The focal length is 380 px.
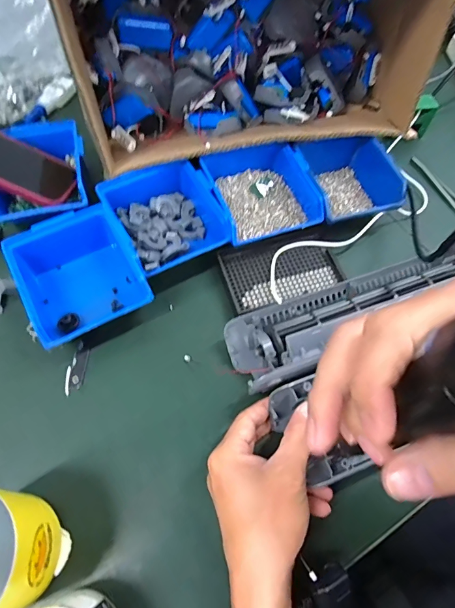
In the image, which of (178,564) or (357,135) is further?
(357,135)

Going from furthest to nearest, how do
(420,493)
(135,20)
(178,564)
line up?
(135,20) → (178,564) → (420,493)

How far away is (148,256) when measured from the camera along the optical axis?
426 millimetres

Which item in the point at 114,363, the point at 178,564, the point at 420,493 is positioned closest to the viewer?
the point at 420,493

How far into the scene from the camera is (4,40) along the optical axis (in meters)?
0.57

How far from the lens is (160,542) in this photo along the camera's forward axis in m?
0.33

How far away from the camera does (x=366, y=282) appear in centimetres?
42.6

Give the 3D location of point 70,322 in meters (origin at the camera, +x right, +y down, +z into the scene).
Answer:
(-0.174, 0.021, 0.411)

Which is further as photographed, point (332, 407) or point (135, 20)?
point (135, 20)

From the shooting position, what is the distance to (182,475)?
0.36 m

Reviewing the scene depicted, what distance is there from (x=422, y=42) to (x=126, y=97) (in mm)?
362

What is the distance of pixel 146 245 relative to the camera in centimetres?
45.1

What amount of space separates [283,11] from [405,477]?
0.60 m

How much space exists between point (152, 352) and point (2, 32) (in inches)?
21.55

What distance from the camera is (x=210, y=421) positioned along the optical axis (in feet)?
1.24

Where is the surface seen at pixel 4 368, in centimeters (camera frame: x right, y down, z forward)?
(-23.9, 6.9, 39.8)

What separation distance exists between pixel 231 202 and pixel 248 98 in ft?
0.48

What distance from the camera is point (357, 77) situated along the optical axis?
1.842 feet

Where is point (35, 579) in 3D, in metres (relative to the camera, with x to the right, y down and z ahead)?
(-0.141, 0.202, 0.271)

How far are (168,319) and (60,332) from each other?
0.389 feet

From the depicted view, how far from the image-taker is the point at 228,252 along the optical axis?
0.46m

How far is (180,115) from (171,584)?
0.55 metres

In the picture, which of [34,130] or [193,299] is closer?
[193,299]
